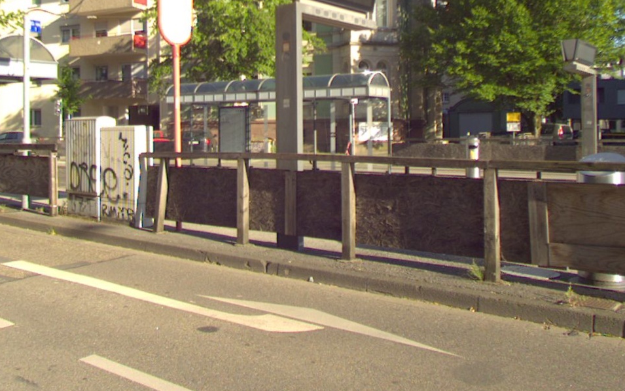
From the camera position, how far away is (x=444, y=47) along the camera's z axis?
3103cm

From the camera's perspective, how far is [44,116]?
43.5 m

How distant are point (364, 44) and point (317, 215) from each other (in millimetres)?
28664

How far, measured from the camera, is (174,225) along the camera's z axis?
8.90 m

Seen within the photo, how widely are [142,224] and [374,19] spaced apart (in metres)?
4.01

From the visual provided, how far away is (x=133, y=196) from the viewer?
8.56m

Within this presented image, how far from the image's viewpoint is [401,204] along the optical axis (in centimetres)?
632

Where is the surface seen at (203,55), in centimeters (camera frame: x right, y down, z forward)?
(-537, -670, 3148)

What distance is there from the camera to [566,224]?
5.50m

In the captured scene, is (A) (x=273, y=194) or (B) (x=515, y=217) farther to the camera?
(A) (x=273, y=194)

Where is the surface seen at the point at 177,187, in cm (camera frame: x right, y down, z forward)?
(-171, -9, 816)

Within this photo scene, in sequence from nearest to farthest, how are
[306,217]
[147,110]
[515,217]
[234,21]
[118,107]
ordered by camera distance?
1. [515,217]
2. [306,217]
3. [234,21]
4. [118,107]
5. [147,110]

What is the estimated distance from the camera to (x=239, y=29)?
31.8 m

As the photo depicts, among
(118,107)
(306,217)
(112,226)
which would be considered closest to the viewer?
(306,217)

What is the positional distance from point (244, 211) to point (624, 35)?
31.1 meters

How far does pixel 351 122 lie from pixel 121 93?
23.0m

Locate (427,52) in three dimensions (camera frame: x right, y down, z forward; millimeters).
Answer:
(5718, -6956, 32800)

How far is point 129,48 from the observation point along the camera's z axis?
1519 inches

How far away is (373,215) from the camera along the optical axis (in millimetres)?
6465

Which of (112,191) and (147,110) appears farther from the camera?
(147,110)

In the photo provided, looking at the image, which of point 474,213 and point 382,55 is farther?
point 382,55

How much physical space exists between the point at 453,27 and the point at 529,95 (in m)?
6.67

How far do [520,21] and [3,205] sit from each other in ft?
78.1
